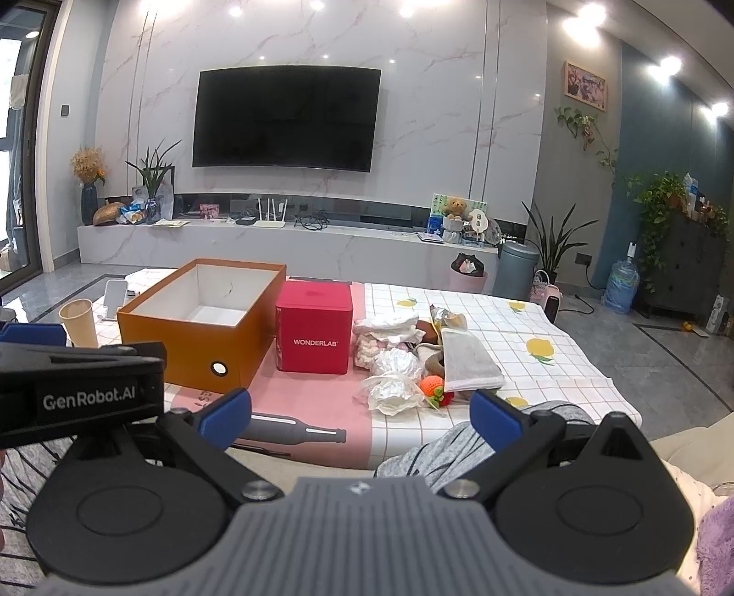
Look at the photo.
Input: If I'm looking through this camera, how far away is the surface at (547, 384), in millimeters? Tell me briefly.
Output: The surface at (547, 384) sits 562 mm from the camera.
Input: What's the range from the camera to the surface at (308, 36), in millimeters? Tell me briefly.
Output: Relative to the camera, the surface at (308, 36) sits at a depth of 1693 mm.
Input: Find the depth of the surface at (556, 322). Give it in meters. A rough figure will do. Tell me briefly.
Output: The surface at (556, 322) appears at a camera distance of 1.86 m.
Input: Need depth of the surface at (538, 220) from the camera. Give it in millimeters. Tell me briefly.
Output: Measured from the camera, the surface at (538, 220) is 2171 mm away.
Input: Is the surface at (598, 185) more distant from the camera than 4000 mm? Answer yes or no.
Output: No
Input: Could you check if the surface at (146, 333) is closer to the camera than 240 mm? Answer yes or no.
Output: No
